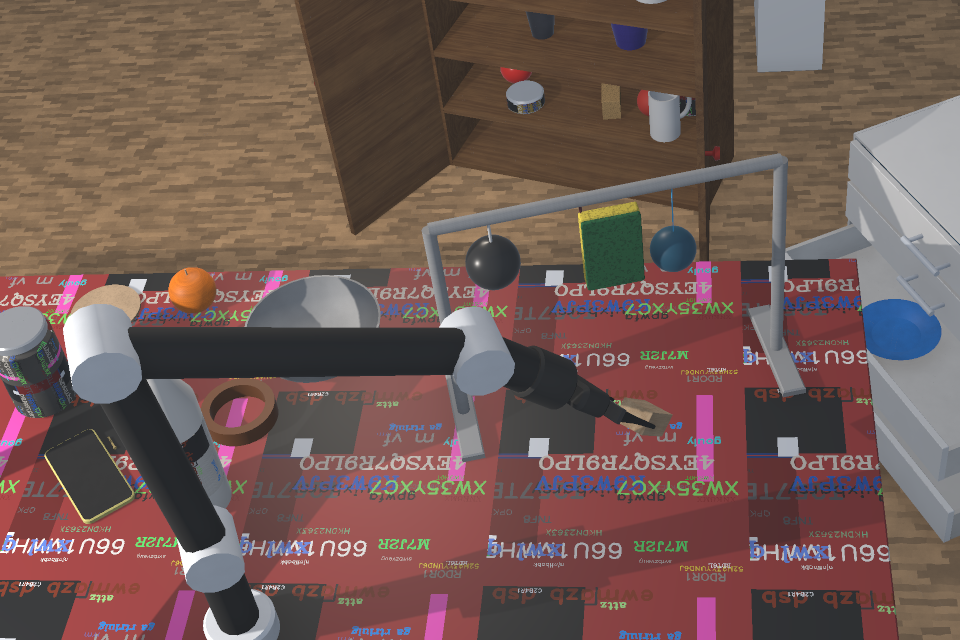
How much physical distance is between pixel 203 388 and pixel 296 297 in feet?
0.60

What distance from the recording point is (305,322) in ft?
6.97

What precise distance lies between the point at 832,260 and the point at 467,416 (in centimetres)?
56.9

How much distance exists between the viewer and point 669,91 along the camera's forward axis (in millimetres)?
3080

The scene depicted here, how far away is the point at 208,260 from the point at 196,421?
160.1 centimetres

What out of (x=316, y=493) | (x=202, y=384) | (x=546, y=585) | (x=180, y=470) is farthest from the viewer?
(x=202, y=384)

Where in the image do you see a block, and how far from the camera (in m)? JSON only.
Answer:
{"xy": [646, 415], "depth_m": 1.696}

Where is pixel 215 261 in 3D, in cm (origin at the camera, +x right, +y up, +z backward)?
(-59.3, 13.1, -335.9)

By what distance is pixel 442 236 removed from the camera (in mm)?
3325

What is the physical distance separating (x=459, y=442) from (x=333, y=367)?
0.45 m

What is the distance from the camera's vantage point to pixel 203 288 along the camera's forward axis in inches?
84.46

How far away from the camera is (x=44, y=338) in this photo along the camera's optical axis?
2.00m

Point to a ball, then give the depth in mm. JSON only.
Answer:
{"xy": [673, 249], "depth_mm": 1801}

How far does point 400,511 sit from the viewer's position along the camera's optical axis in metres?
1.88

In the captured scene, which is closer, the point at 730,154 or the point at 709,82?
the point at 709,82

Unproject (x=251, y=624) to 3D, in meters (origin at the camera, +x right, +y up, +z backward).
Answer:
(-0.265, -0.353, -1.736)

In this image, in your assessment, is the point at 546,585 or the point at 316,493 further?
the point at 316,493

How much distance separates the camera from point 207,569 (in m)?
1.63

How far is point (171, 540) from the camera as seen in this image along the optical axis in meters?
1.89
